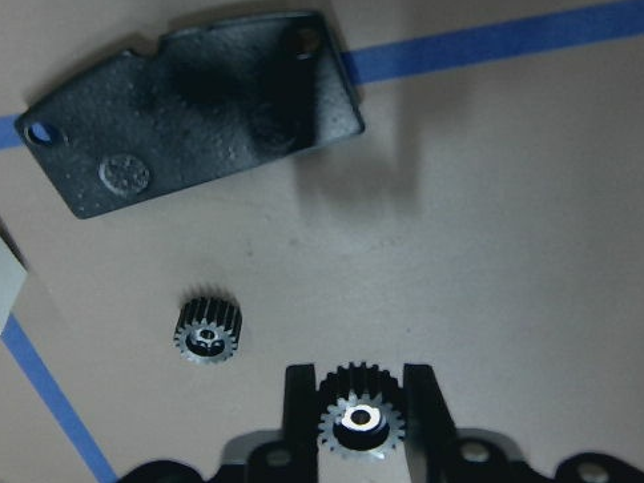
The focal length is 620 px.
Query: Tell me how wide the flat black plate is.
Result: 1.6 in
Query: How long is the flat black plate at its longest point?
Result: 3.5 in
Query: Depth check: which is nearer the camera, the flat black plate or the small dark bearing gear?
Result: the small dark bearing gear
